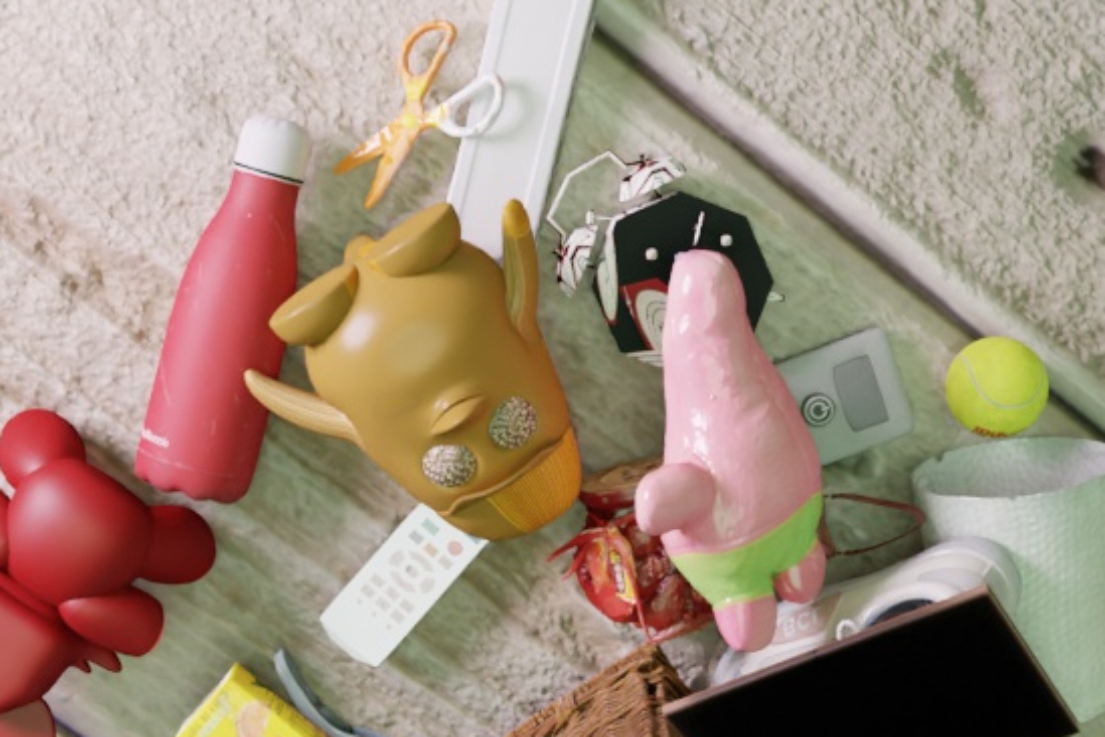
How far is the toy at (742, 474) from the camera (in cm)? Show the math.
Opposite edges: (710, 249), (738, 651)
Physical size across the view ≈ 24.2 cm
Size in the image = √((738 - 710)² + (651 - 249)²) = 403 px
Focal length ≈ 1850 px
Depth = focal length · physical size / size in the image = 1850 · 24.2 / 403 = 111.1 cm
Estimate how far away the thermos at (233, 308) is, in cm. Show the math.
Opposite edges: (279, 119), (186, 497)
Physical size across the view ≈ 24.2 cm
Size in the image = √((279 - 186)² + (497 - 119)²) = 389 px
Depth = focal length · physical size / size in the image = 1850 · 24.2 / 389 = 115.1 cm
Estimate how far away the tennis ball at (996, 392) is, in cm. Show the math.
Opposite edges: (944, 386), (1049, 386)
Physical size across the view ≈ 6.8 cm
Size in the image = 1049 - 944 = 105 px
Depth = focal length · physical size / size in the image = 1850 · 6.8 / 105 = 119.8 cm
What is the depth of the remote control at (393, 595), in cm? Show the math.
Opposite edges: (451, 524), (342, 650)
Physical size across the view ≈ 10.9 cm
Size in the image = √((451 - 342)² + (650 - 524)²) = 167 px
Depth = focal length · physical size / size in the image = 1850 · 10.9 / 167 = 120.7 cm
